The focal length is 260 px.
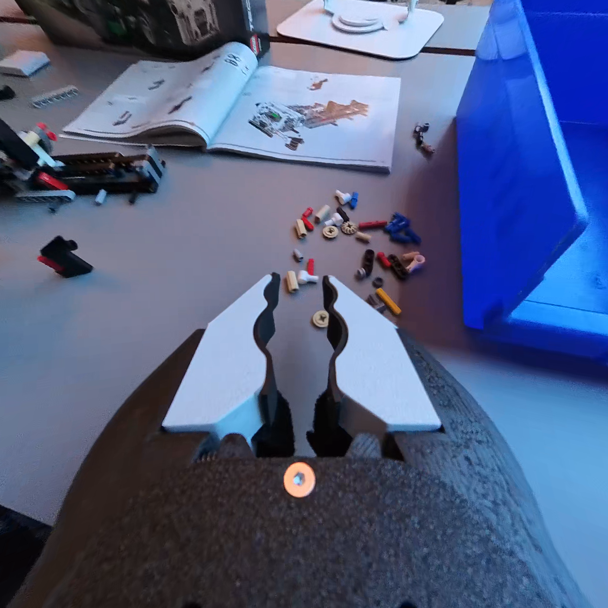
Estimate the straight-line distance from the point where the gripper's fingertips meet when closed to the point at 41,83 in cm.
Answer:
51.2

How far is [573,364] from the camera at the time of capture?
16.4 centimetres

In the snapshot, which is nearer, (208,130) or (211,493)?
(211,493)

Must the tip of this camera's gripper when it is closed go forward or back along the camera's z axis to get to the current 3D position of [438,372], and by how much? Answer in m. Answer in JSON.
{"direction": "back", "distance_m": 0.076}

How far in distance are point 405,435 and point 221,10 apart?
0.476 metres

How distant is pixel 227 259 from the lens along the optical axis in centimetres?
21.2

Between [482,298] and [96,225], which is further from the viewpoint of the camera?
[96,225]

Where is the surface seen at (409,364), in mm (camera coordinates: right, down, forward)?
(33, 19, 80)

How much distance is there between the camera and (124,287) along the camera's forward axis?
0.667 ft

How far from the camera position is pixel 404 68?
0.338m

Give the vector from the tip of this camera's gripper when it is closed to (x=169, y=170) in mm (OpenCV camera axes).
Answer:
(-138, -123, 112)

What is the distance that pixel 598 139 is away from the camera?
0.259 metres

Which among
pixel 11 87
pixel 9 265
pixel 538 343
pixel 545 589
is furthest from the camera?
pixel 11 87

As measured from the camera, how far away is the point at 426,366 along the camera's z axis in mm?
79

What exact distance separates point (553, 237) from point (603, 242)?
17.7 centimetres

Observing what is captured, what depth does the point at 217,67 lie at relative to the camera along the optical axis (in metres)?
0.300

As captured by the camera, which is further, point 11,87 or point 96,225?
point 11,87

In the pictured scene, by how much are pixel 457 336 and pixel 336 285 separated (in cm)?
10.9

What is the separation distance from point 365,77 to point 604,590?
47.6 cm

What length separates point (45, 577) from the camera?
0.041m

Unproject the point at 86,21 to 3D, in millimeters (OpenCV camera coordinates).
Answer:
(-311, -405, 365)

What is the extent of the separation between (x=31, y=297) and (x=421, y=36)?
569 mm

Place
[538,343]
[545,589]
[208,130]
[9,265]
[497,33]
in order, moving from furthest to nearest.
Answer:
1. [208,130]
2. [9,265]
3. [497,33]
4. [538,343]
5. [545,589]

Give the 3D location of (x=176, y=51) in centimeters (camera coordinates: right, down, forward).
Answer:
(-18.1, -35.9, 36.3)

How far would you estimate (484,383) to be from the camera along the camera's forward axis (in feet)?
0.531

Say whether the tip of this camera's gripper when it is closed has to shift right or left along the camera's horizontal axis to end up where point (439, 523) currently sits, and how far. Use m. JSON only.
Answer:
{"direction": "right", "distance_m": 0.024}

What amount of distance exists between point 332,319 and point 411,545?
71 millimetres
